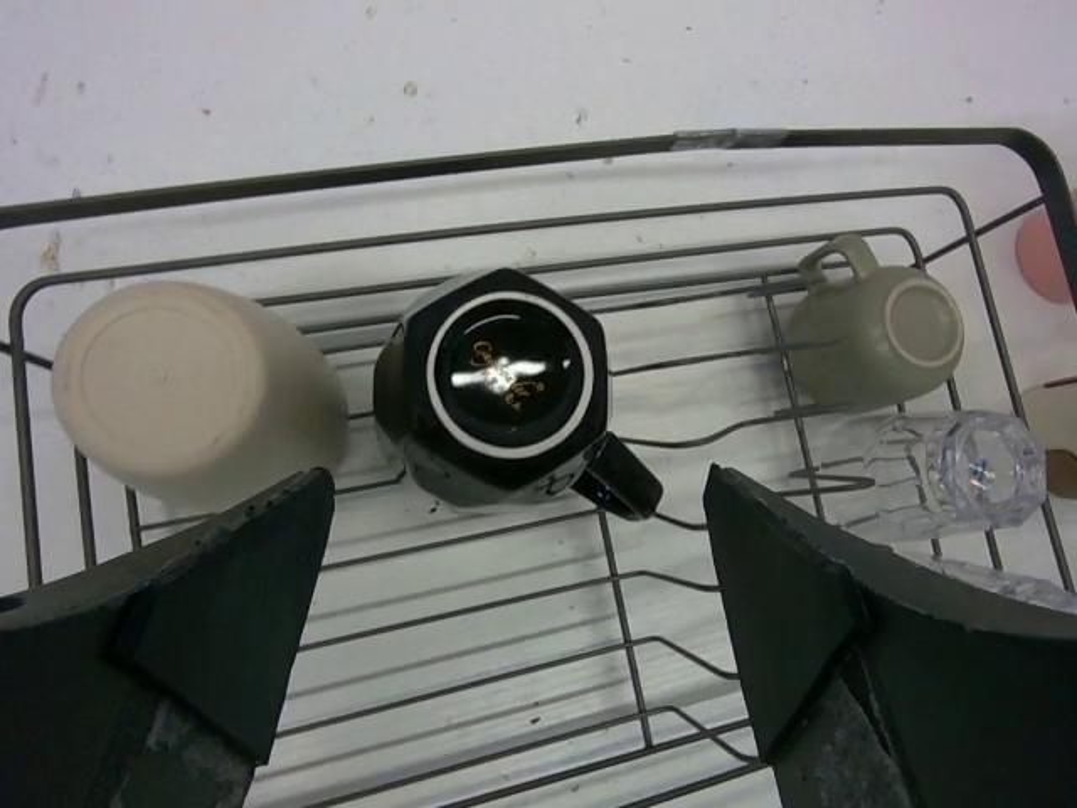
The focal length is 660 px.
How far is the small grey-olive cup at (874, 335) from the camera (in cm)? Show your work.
Actual size ≈ 6.9 cm
Opposite edges: (874, 256), (874, 409)
Size in the image = 409 - 256 = 153 px
Distance = focal length * actual size / size in the image = 660 * 6.9 / 153 = 29.8 cm
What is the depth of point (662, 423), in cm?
33.5
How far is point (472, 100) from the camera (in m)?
0.34
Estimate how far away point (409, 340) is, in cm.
18.0
